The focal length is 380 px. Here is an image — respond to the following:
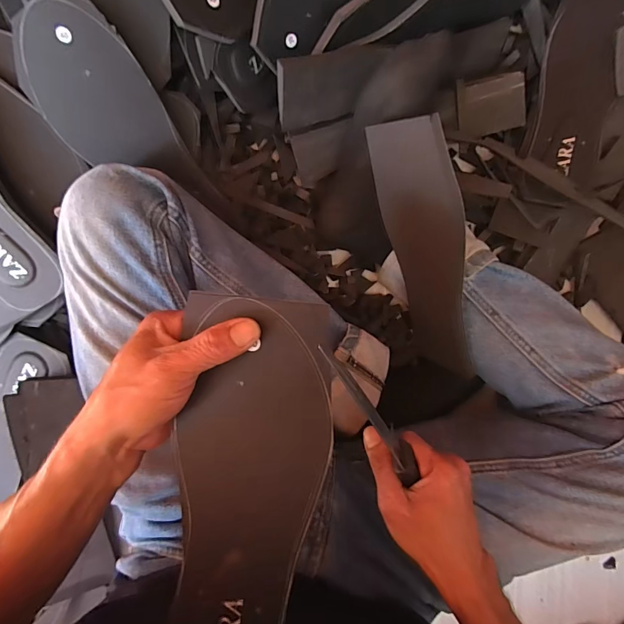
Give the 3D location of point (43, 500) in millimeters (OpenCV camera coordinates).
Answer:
(-159, 112, 227)

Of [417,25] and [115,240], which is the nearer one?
[115,240]

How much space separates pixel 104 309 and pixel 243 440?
172 mm

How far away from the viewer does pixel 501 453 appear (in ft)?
1.239

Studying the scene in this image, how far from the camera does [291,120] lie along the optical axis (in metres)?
0.382

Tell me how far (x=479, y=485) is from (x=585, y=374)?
0.145 m

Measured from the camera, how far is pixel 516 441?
381 millimetres

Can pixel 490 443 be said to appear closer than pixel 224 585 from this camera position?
No

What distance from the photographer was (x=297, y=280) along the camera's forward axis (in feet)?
1.379

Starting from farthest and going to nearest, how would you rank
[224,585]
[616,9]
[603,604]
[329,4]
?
[603,604] → [616,9] → [329,4] → [224,585]

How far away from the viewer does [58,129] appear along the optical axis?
0.350m

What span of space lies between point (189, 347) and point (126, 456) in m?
0.087

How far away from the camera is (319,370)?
9.28 inches

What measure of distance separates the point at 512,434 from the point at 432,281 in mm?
175

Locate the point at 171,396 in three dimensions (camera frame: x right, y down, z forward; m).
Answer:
(-0.081, 0.049, 0.221)

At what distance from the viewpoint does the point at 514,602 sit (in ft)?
1.855

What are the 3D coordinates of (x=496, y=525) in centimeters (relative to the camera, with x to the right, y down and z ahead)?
(17.4, 20.2, 36.2)

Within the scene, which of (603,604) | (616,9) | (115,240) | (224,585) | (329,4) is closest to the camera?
(224,585)

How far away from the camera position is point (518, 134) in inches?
17.67

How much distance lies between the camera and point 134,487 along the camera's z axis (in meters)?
0.352

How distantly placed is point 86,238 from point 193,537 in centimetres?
23.8
